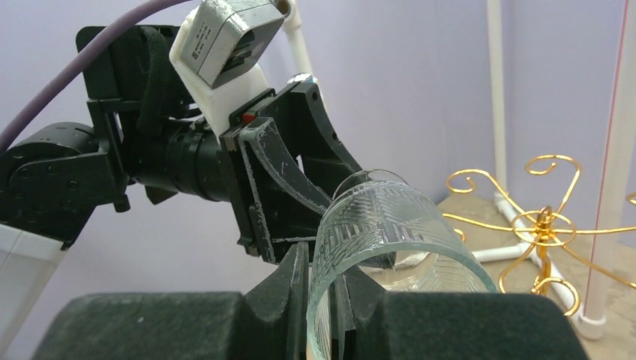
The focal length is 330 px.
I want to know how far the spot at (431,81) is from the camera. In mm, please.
827

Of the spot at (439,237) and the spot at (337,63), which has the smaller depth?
spot at (439,237)

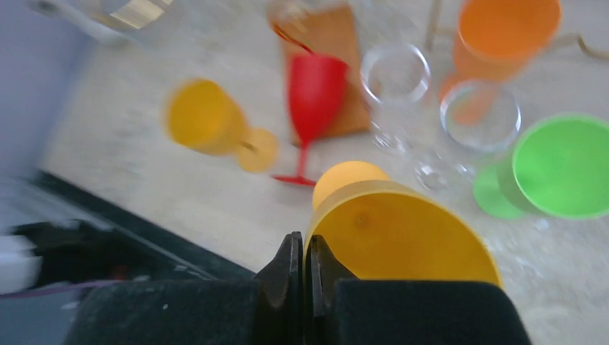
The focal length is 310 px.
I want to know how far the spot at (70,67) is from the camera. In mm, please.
641

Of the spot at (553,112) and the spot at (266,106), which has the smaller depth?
spot at (553,112)

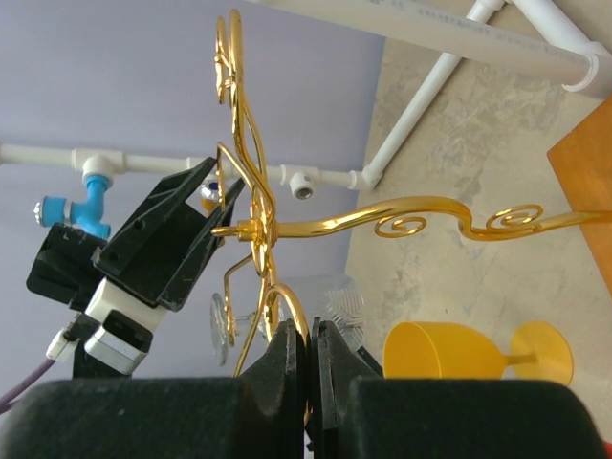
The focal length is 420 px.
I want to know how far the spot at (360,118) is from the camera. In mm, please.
781

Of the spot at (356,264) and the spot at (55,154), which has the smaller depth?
spot at (55,154)

